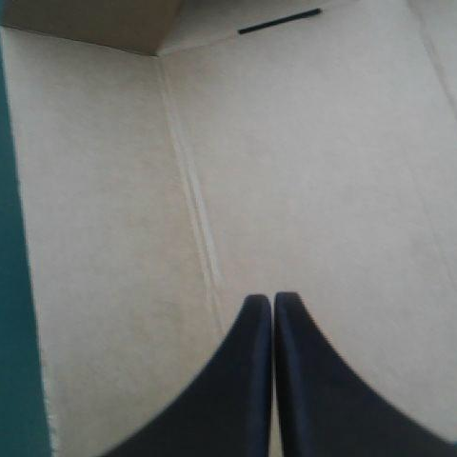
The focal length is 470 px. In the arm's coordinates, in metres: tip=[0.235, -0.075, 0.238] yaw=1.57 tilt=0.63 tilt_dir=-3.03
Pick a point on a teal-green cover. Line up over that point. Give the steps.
Teal-green cover: pixel (6, 407)
Where the gripper would land: (295, 329)
Error right in the picture ≈ -0.175 m
Error up in the picture ≈ -0.040 m
Picture right, in the arm's axes = (cos(yaw), sin(yaw)) = (cos(1.57), sin(1.57)) = (0.001, 1.000)
Picture up, in the arm's axes = (-sin(yaw), cos(yaw)) = (-1.000, 0.001)
Move = error right · picture right + error up · picture up = -0.175 · (0.001, 1.000) + (-0.040) · (-1.000, 0.001) = (0.040, -0.175) m
New position = tip + move = (0.235, -0.075) + (0.040, -0.175) = (0.275, -0.250) m
Length of the move = √(0.040² + (-0.175)²) = 0.180 m
Lined up before moving (within 0.02 m)? 0.180 ≥ 0.02, so no
